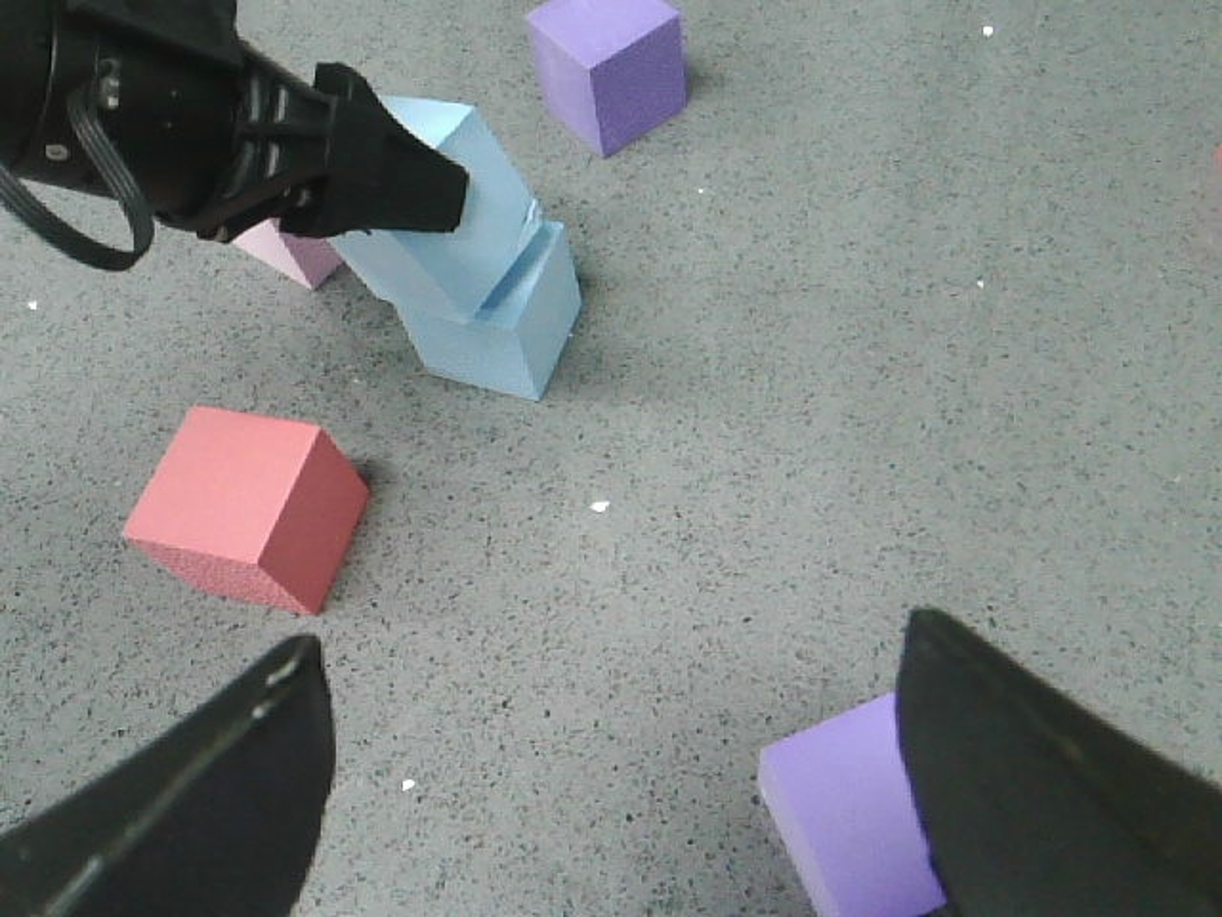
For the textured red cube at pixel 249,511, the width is 81 mm.
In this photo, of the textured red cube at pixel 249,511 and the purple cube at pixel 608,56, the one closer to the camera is the textured red cube.
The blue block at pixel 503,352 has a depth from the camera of 418 mm.
